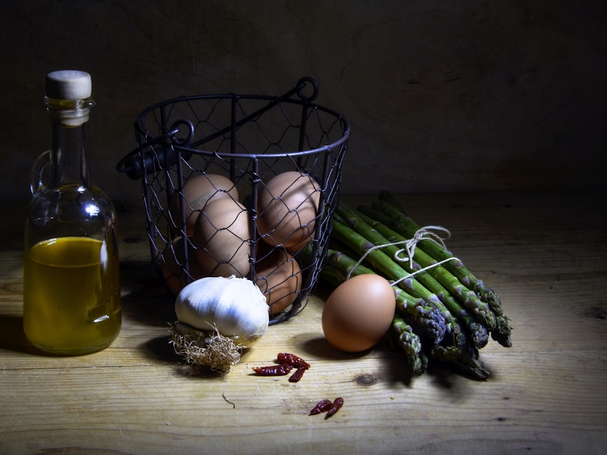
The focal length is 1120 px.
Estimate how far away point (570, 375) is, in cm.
69.7
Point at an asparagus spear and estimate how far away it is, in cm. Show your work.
Position in the image: (421, 277)
Edges: (340, 204), (483, 345)
Size in pixels = √((483 - 340)² + (345 - 204)²) = 201 px
Real size ≈ 13.4 cm
Distance from the camera = focal length × real size / size in pixels = 1120 × 13.4 / 201 = 74.7 cm
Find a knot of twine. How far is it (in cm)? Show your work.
Position in the image: (411, 249)
Edges: (346, 274), (450, 236)
Size in pixels = √((450 - 346)² + (274 - 236)²) = 111 px
Real size ≈ 7.6 cm
Distance from the camera = focal length × real size / size in pixels = 1120 × 7.6 / 111 = 76.7 cm
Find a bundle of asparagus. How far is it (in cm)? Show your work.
Position in the image: (419, 285)
Edges: (337, 207), (489, 372)
Size in pixels = √((489 - 337)² + (372 - 207)²) = 224 px
Real size ≈ 14.7 cm
Distance from the camera = focal length × real size / size in pixels = 1120 × 14.7 / 224 = 73.5 cm
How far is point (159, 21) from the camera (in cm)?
89.9
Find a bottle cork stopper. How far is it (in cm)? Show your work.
Position in the image: (68, 85)
Edges: (46, 84), (91, 85)
Size in pixels = √((91 - 46)² + (85 - 84)²) = 45 px
Real size ≈ 2.6 cm
Distance from the camera = focal length × real size / size in pixels = 1120 × 2.6 / 45 = 64.7 cm
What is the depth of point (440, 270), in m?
0.742
